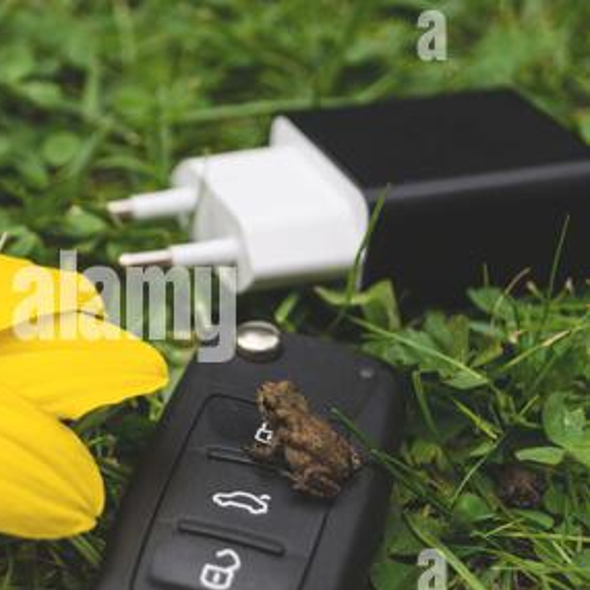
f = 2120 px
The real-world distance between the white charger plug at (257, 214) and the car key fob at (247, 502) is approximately 6.4 cm.
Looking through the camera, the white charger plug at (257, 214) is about 33.7 cm away.
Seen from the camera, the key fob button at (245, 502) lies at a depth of 28.9 cm.
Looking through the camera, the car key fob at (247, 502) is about 28.9 cm away.
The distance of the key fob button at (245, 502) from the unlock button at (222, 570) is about 1.4 cm.
